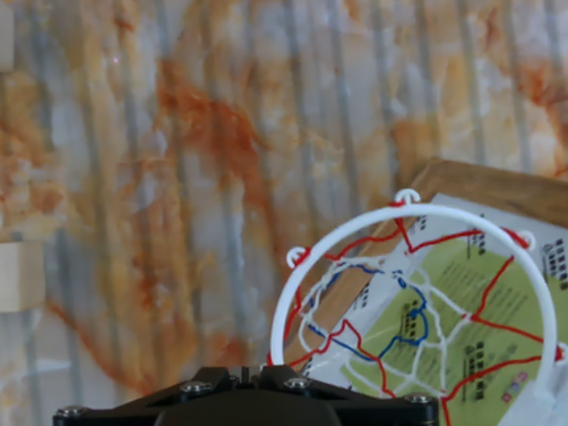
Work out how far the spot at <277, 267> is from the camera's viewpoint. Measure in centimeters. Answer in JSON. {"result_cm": 56}
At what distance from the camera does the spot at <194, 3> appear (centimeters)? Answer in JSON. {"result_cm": 56}
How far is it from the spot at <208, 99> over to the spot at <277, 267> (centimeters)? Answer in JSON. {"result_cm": 17}
